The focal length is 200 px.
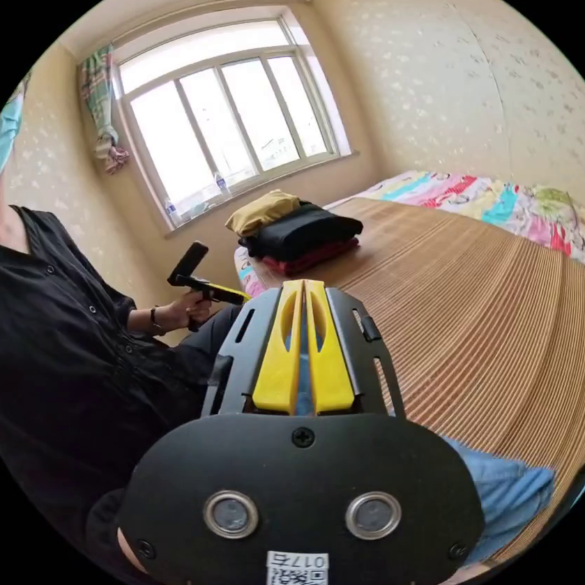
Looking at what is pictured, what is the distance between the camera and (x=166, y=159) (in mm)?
1282

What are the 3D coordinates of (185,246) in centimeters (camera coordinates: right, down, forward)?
(-92.9, -38.8, 152.5)

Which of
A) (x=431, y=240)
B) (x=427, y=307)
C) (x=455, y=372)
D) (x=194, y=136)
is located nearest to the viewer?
(x=455, y=372)

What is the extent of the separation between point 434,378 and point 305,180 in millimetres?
1781

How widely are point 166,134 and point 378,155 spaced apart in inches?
81.27

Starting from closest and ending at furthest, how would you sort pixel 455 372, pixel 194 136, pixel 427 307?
pixel 455 372 → pixel 427 307 → pixel 194 136

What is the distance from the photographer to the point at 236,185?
1.589 m

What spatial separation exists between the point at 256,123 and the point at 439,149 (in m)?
1.633

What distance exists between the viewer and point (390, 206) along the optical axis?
944mm

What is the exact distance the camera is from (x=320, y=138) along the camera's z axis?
1.661m

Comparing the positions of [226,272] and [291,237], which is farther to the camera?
[226,272]

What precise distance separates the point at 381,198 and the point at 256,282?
0.955m

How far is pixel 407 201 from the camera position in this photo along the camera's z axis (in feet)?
3.009

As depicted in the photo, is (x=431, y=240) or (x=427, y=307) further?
(x=431, y=240)

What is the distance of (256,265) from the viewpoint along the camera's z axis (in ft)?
3.112

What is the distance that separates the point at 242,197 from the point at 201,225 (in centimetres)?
42.9

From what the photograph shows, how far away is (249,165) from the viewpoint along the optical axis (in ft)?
5.177

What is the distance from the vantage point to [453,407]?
0.739ft

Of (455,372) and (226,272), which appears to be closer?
(455,372)

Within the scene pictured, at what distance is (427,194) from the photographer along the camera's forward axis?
2.987ft

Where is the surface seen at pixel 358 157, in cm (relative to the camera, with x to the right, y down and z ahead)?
(64.9, -136.1, 163.5)

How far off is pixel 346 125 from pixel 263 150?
0.866 m

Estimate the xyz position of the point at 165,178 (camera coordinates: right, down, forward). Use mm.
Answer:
(-1134, -989, 1348)
